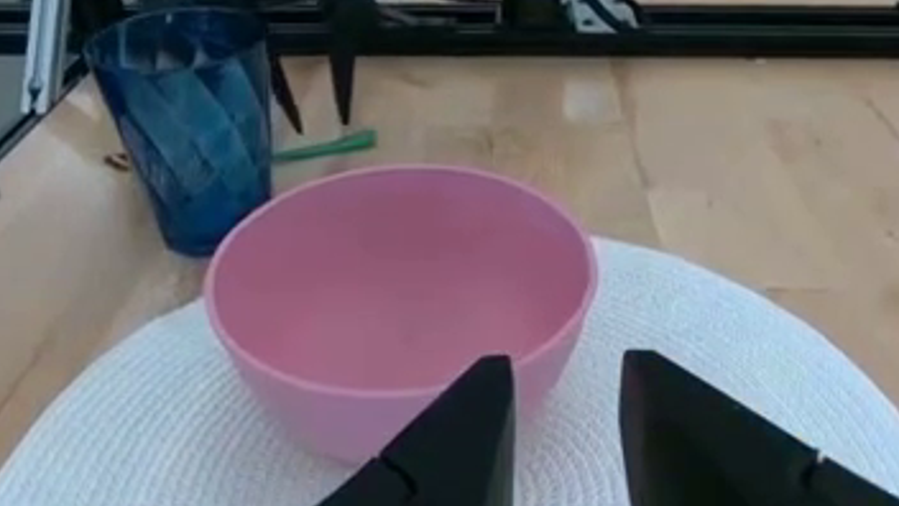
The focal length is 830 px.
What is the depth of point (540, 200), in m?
0.355
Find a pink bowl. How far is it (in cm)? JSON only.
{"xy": [404, 272], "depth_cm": 39.3}
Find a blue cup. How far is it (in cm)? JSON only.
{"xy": [187, 164], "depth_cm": 42.3}
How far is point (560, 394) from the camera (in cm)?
36.1
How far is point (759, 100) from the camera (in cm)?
61.3
